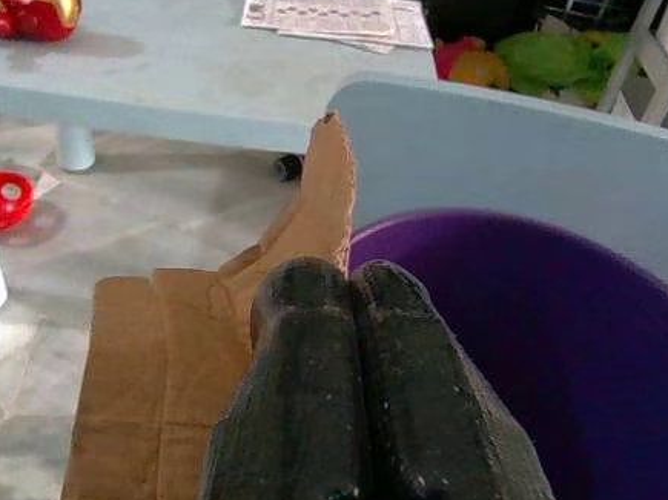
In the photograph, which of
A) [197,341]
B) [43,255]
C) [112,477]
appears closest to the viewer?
[112,477]

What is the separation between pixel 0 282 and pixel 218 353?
3.505 feet

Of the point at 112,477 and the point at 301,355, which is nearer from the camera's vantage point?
the point at 301,355

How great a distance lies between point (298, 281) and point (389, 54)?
933 mm

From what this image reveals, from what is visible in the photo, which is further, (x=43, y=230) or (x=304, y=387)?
(x=43, y=230)

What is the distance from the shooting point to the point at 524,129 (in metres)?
0.514

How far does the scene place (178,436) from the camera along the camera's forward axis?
0.372 ft

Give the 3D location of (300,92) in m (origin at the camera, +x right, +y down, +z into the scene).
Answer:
(-0.047, -0.215, 0.844)

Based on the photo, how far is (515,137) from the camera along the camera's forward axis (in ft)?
1.699

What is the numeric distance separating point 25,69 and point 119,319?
78.0cm

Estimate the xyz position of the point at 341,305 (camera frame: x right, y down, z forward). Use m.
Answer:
(0.001, 0.007, 0.080)

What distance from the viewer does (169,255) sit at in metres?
1.219

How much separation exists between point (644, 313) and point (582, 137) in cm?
14.9

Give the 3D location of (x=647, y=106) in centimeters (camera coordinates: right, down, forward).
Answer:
(68.0, -31.4, 138.5)

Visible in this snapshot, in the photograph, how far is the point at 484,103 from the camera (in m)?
0.508

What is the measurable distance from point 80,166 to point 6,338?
477mm

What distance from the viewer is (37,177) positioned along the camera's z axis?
1.327 metres

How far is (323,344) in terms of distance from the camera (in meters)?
0.069

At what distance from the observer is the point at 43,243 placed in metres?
1.188

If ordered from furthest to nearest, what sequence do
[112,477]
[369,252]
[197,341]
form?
[369,252] → [197,341] → [112,477]

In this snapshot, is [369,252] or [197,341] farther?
[369,252]

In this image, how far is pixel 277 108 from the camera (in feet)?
2.639

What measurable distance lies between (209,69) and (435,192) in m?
0.449
